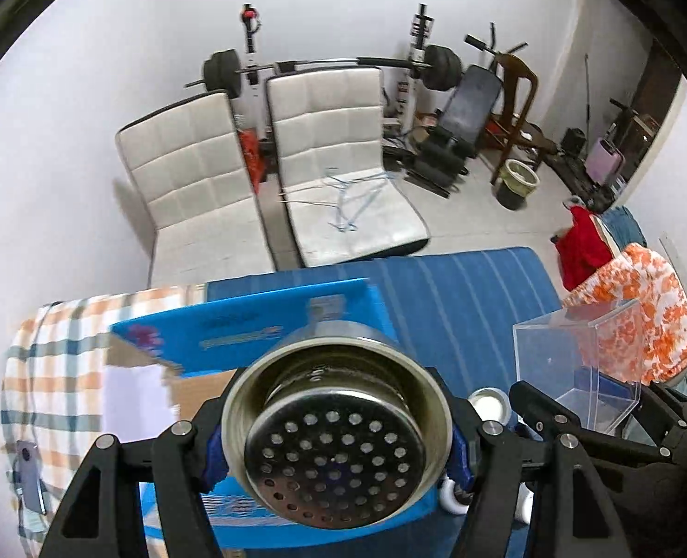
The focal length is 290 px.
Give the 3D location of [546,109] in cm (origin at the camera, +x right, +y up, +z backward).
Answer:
(194.2, 164.3, -183.0)

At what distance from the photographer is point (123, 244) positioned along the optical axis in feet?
2.812

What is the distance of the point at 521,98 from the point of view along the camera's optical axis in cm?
174.2

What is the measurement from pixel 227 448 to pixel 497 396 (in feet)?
1.182

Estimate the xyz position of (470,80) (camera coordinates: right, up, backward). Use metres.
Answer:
(0.794, 1.245, -1.321)

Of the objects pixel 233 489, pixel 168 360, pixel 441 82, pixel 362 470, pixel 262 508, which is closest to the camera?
pixel 362 470

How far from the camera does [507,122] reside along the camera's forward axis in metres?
1.454

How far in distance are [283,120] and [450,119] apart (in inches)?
44.12

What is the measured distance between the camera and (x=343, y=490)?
66 millimetres

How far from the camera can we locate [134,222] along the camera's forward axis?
0.924 m

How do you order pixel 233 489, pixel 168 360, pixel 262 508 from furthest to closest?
pixel 168 360, pixel 233 489, pixel 262 508

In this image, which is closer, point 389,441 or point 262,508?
point 389,441

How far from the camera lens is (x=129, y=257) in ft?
2.938

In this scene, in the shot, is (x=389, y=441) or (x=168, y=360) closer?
(x=389, y=441)

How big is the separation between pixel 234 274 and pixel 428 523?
0.760 meters

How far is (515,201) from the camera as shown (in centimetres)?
155.0

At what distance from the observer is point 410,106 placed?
1.634 m

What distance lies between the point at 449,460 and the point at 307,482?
45 mm

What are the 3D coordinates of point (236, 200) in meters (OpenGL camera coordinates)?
(-0.381, 0.287, -0.943)

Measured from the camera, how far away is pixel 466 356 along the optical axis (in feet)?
1.227

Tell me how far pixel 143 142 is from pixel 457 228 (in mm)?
1510

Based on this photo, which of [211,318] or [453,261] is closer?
[211,318]

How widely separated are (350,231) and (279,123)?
0.422 m
